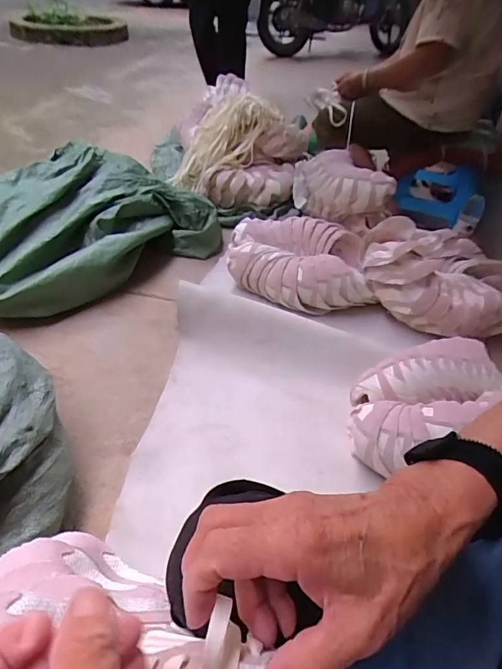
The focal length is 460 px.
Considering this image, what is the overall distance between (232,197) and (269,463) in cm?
110.3

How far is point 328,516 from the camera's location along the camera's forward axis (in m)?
0.222

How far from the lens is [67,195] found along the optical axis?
4.286 feet

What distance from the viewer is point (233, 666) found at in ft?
0.707

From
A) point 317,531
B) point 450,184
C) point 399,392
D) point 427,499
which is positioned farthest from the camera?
point 450,184

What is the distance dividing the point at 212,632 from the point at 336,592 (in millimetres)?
60

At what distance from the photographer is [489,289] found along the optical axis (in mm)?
1182

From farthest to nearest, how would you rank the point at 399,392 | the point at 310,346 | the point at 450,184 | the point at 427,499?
the point at 450,184 → the point at 310,346 → the point at 399,392 → the point at 427,499

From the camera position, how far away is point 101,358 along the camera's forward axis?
3.416 feet

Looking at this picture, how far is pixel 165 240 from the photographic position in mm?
1425

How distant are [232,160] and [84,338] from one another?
0.908m

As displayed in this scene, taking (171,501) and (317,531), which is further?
(171,501)

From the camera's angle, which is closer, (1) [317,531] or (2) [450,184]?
(1) [317,531]

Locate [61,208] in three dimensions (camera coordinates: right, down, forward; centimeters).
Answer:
(-52.8, -35.1, 127.4)

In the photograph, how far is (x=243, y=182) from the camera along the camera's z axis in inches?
64.83

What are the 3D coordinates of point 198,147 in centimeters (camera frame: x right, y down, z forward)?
(-19.8, -70.3, 171.9)

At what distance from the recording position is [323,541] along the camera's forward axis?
21.0 cm

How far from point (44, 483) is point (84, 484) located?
12.2 centimetres

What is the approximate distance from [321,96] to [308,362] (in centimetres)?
110.0

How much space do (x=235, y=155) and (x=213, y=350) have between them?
3.079ft

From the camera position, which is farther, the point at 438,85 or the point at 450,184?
the point at 450,184

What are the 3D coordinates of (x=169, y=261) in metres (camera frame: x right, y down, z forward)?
(-0.255, -0.227, 1.424)

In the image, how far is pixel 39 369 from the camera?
800 millimetres
